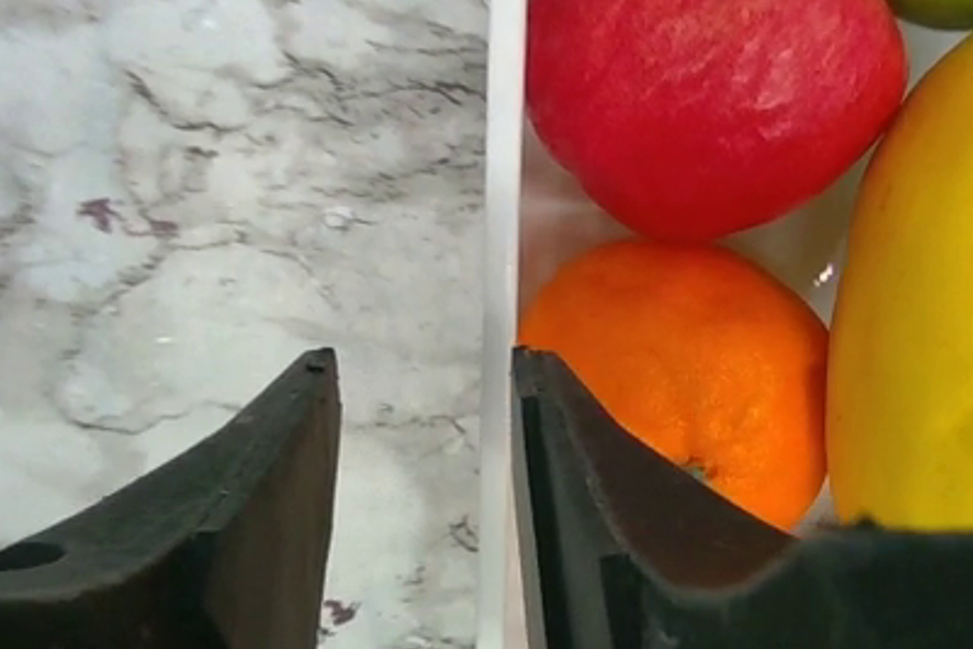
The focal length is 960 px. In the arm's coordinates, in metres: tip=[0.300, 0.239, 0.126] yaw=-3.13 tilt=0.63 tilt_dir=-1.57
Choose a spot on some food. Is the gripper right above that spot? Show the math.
Food: pixel (716, 61)
Where the gripper would land: (443, 231)
Offset right in the image ≈ 0.050 m
Offset up in the image ≈ 0.046 m
Image right, in the arm's axes = (cos(yaw), sin(yaw)) = (cos(-3.13), sin(-3.13)) = (-1.000, -0.012)
Image up, in the arm's axes = (-sin(yaw), cos(yaw)) = (0.012, -1.000)
Move = offset right × image right + offset up × image up = 0.050 × (-1.000, -0.012) + 0.046 × (0.012, -1.000) = (-0.049, -0.047) m
Target = tip + move = (0.300, 0.239) + (-0.049, -0.047) = (0.251, 0.192) m
Distance to move = √((-0.049)² + (-0.047)²) = 0.068 m
Lined up (within 0.02 m)? 0.068 ≥ 0.02, so no
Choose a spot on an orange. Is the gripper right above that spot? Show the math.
Orange: pixel (706, 358)
Where the gripper would land: (443, 231)
Offset right in the image ≈ 0.053 m
Offset up in the image ≈ -0.012 m
Image right, in the arm's axes = (cos(yaw), sin(yaw)) = (cos(-3.13), sin(-3.13)) = (-1.000, -0.012)
Image up, in the arm's axes = (-sin(yaw), cos(yaw)) = (0.012, -1.000)
Move = offset right × image right + offset up × image up = 0.053 × (-1.000, -0.012) + (-0.012) × (0.012, -1.000) = (-0.053, 0.011) m
Target = tip + move = (0.300, 0.239) + (-0.053, 0.011) = (0.247, 0.250) m
Distance to move = √((-0.053)² + 0.011²) = 0.054 m
Lined up (within 0.02 m)? 0.054 ≥ 0.02, so no
